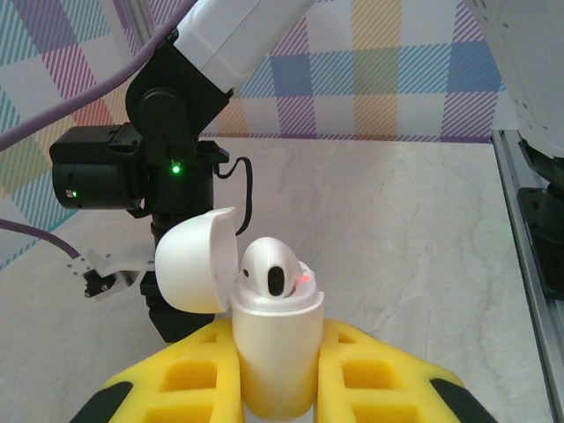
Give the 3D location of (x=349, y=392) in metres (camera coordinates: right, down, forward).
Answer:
(0.012, 0.030, 0.058)

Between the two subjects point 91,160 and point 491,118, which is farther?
point 491,118

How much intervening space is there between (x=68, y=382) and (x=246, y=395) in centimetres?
37.8

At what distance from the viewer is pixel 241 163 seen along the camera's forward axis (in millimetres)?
704

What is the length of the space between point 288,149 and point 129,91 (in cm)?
50.3

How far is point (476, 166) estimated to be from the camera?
0.571 metres

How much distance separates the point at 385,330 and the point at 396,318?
1.9 centimetres

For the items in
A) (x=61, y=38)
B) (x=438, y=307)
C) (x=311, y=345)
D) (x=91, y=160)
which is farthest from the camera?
(x=61, y=38)

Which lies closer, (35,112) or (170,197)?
(170,197)

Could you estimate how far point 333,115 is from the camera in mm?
761

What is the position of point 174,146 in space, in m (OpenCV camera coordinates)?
(-0.076, -0.049, 0.256)

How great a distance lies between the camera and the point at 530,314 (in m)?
0.345

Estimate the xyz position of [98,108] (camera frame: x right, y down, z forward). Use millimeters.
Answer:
(-371, -215, 712)

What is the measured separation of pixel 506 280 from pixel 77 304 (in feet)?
1.702

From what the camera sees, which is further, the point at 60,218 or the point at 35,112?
the point at 60,218

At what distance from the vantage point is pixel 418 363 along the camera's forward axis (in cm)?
6.5

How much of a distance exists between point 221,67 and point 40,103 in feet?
1.755

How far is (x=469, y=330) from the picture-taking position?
33.7 centimetres

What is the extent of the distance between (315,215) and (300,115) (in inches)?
13.65

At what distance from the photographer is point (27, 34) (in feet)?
1.889

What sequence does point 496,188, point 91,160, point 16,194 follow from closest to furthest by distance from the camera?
point 91,160, point 496,188, point 16,194

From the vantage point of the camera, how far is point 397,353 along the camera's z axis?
0.069 meters

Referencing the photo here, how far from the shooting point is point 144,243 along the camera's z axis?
34.9 cm
